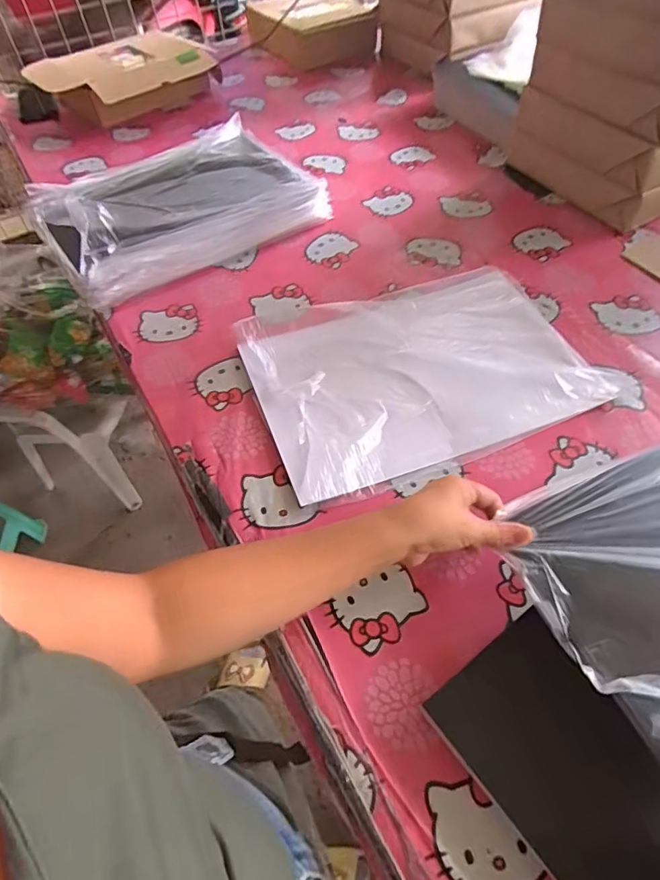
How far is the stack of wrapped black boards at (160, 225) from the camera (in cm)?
81.3
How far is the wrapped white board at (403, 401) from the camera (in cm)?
61.9
